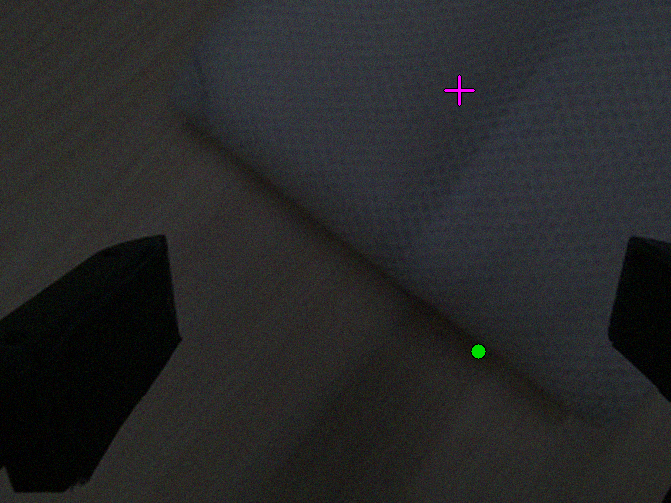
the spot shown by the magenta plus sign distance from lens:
6.8 inches
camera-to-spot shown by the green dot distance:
6.4 inches
